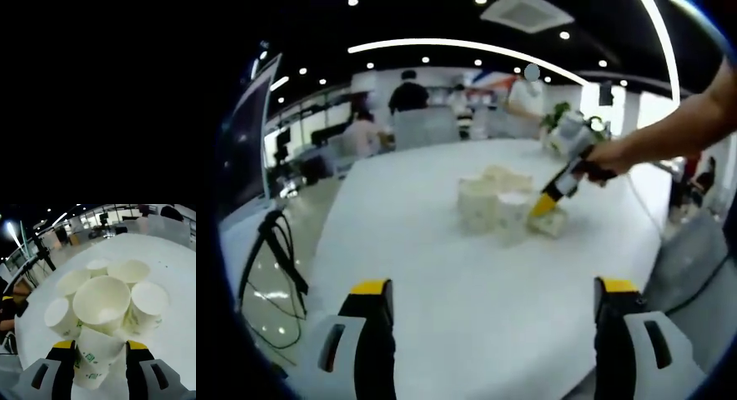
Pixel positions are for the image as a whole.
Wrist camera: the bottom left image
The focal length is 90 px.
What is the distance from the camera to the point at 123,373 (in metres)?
0.102

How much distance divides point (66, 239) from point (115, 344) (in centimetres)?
550.0

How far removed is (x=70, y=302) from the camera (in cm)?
12.0

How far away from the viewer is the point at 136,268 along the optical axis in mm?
122

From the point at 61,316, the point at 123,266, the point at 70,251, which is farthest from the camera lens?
the point at 70,251

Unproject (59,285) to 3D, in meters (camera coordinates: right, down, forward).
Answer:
(-0.075, -0.032, 0.156)

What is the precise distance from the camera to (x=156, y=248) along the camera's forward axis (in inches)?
12.87

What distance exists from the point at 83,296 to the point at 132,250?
389 millimetres

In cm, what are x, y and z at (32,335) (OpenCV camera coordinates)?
(-20.8, 10.6, 20.2)

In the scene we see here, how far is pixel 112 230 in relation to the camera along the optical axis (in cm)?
350.4

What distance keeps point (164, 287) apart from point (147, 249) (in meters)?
0.287

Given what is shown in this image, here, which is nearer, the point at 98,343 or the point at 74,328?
the point at 98,343

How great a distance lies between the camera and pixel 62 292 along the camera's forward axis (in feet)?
0.461

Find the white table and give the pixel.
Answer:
[193,326]

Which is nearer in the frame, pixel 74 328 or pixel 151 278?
pixel 74 328

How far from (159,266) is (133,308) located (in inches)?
10.41

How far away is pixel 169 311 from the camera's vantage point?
0.140m

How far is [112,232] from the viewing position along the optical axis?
3493mm
